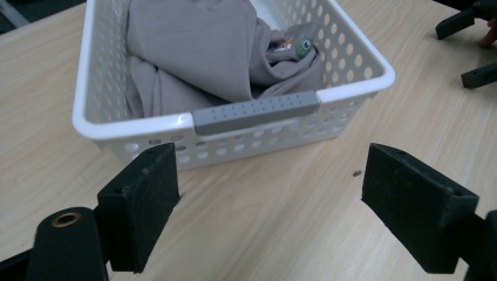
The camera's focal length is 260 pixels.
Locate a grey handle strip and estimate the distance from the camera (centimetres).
(256, 110), 15.4 cm
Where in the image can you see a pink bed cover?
no pink bed cover in view
